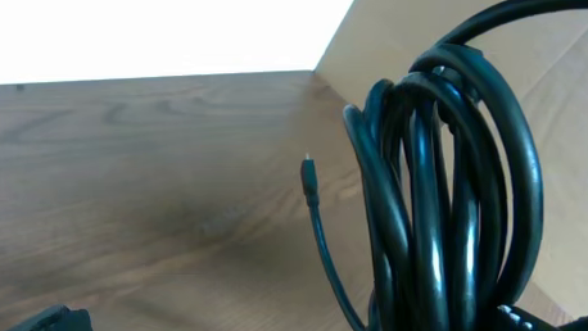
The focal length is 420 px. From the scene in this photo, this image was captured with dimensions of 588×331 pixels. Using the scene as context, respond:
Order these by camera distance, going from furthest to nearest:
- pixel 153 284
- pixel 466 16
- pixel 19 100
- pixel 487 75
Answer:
pixel 466 16 > pixel 19 100 > pixel 153 284 > pixel 487 75

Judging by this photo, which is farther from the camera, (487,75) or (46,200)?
(46,200)

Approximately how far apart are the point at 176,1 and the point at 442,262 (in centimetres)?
65.0

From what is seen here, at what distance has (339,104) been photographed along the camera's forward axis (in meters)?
0.971

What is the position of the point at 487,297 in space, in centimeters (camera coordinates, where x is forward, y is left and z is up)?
(9.8, -4.6, -3.1)

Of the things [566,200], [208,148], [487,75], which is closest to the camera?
[487,75]

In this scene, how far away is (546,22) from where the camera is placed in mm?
715

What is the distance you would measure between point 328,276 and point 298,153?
27.2cm

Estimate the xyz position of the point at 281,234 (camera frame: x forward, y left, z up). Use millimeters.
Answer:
(585, 18, -97)

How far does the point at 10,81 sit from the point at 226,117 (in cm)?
31.7

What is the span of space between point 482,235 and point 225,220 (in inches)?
18.88

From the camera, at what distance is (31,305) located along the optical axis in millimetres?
372

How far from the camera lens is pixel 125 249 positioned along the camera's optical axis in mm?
457

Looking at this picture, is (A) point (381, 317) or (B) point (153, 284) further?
(B) point (153, 284)

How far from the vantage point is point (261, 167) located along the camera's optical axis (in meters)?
0.674

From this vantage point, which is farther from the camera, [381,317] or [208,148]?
[208,148]

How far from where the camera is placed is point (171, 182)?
56.0 cm

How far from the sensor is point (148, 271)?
1.479ft

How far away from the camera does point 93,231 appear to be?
0.455 metres

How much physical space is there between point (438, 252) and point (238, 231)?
0.475 m

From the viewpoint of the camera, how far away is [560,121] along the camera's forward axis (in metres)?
0.725

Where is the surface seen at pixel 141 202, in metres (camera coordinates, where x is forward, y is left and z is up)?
(0.514, 0.190, -0.046)

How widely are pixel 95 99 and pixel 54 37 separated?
9.7 centimetres
